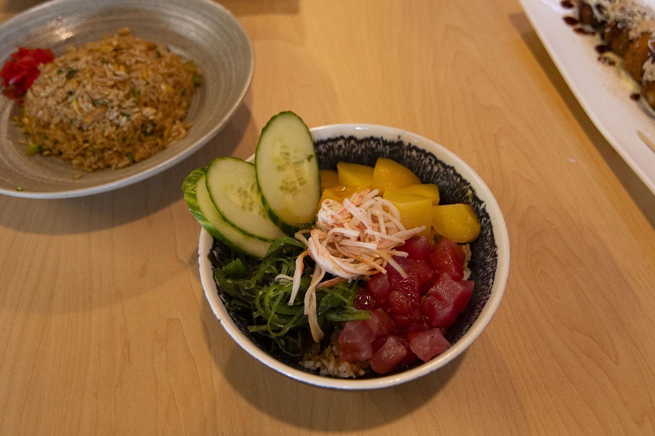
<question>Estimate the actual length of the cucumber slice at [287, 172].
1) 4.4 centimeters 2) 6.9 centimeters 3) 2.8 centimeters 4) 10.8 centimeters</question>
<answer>2</answer>
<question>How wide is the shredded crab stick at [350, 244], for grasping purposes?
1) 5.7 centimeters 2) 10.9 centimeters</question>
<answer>1</answer>
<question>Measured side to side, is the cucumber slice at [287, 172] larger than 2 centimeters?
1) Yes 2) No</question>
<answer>1</answer>
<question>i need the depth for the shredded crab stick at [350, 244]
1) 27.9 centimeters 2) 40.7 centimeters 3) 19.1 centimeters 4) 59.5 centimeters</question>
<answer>1</answer>
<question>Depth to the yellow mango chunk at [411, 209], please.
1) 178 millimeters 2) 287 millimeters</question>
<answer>2</answer>
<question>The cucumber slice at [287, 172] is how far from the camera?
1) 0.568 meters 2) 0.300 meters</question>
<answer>2</answer>
